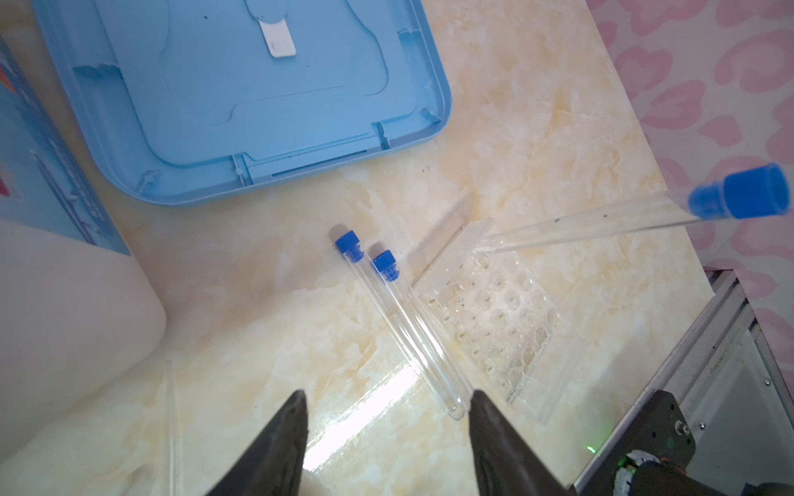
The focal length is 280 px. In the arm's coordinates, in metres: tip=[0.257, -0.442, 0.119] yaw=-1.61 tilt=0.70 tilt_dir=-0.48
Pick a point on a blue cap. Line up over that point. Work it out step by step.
Blue cap: pixel (348, 243)
Where the gripper would land: (331, 348)
Error right in the picture ≈ 0.009 m
Error up in the picture ≈ 0.069 m
Picture right, in the arm's axes = (cos(yaw), sin(yaw)) = (cos(-1.61), sin(-1.61)) = (-0.039, -0.999)
Picture up, in the arm's axes = (-sin(yaw), cos(yaw)) = (0.999, -0.039)
Move = error right × picture right + error up × picture up = 0.009 × (-0.039, -0.999) + 0.069 × (0.999, -0.039) = (0.069, -0.012) m
New position = tip + move = (0.257, -0.442) + (0.069, -0.012) = (0.326, -0.454) m
Distance to move = √(0.069² + (-0.012)²) = 0.070 m
Already lined up (within 0.02 m)? 0.070 ≥ 0.02, so no
